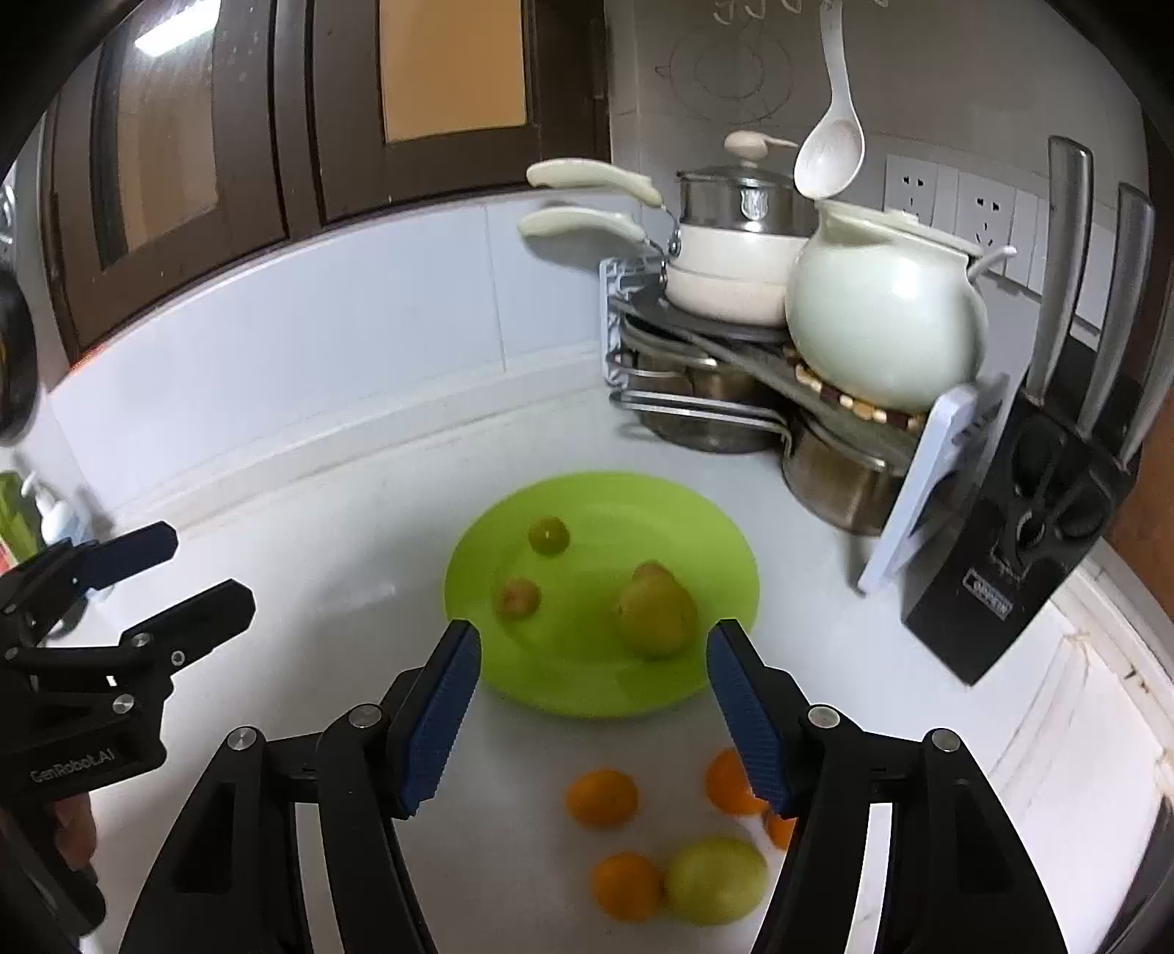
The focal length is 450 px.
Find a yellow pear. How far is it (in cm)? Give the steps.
Pixel: (655, 615)
Opposite edges: (625, 585), (688, 648)
Size in pixels = sqrt((688 - 625)^2 + (648 - 585)^2) = 89 px
Actual size: about 5.3 cm
Depth = focal length * actual size / size in pixels = 450 * 5.3 / 89 = 26.8 cm
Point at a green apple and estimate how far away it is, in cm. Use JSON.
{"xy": [715, 880], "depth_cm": 13.8}
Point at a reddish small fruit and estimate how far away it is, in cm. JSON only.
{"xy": [518, 598], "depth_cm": 28.5}
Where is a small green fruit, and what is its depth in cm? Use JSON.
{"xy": [548, 536], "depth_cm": 33.1}
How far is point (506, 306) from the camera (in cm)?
46.4
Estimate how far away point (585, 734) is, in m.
0.237
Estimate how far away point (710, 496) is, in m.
0.398
